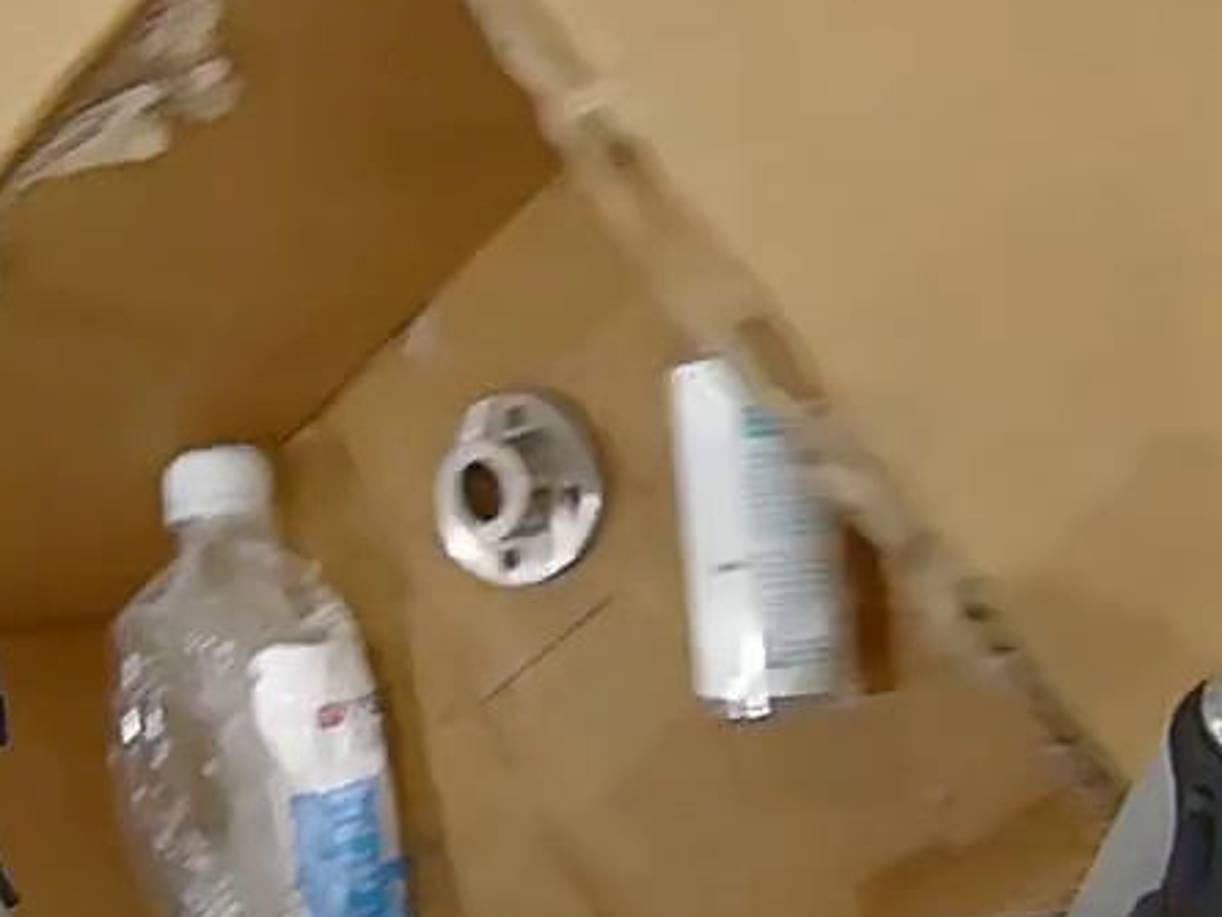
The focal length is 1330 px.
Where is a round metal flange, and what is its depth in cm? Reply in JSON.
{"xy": [513, 488], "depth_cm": 37.5}
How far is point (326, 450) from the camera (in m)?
0.43
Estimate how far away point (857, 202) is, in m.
0.20
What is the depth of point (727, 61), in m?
0.21
